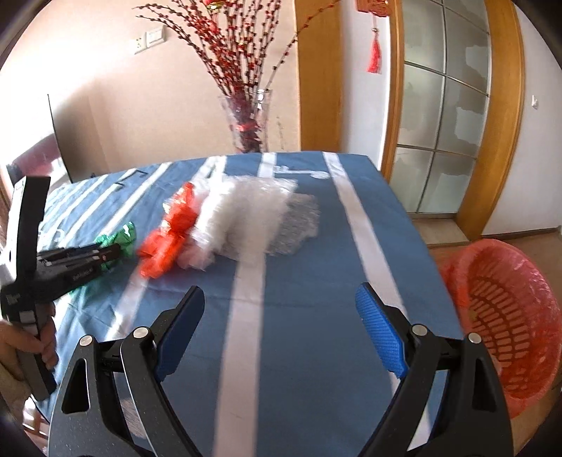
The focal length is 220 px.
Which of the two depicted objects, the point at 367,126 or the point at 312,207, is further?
the point at 367,126

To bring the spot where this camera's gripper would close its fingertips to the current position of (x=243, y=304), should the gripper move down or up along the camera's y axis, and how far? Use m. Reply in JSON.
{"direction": "down", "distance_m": 0.033}

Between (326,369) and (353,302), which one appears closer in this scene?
(326,369)

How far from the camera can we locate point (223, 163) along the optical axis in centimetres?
43.9

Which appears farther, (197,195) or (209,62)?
(209,62)

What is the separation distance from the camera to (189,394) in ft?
0.391

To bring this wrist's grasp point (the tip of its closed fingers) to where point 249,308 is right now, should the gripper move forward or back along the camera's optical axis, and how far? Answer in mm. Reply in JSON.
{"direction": "forward", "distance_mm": 54}

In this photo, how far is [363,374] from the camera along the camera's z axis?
0.130m

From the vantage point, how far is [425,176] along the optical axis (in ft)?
3.908

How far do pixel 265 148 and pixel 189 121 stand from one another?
466 millimetres

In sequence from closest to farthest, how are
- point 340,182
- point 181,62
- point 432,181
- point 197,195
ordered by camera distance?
point 197,195
point 340,182
point 181,62
point 432,181

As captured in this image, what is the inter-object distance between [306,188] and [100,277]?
0.331 meters

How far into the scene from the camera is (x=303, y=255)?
0.759 feet

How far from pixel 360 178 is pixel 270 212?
0.204 metres

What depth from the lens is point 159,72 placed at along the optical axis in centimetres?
60.5

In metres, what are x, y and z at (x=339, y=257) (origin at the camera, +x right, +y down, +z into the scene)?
(0.063, 0.031, 0.225)

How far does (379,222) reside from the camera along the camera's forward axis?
26.8 centimetres

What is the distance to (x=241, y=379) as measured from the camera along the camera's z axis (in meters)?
0.133

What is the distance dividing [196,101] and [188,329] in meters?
0.884

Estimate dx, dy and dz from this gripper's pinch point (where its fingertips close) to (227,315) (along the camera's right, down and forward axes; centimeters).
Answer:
(-4.8, 4.1, 4.8)

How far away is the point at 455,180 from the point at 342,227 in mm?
1548

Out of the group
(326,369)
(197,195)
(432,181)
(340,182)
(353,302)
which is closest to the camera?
(326,369)

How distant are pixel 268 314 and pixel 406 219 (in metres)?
0.228

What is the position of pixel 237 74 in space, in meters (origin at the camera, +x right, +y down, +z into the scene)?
(-0.096, -0.341, 0.385)

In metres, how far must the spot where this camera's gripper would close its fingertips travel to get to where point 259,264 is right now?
0.097

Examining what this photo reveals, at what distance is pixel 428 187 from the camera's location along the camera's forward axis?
4.082 ft

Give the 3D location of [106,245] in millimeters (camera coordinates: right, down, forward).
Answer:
(-212, 21, 201)
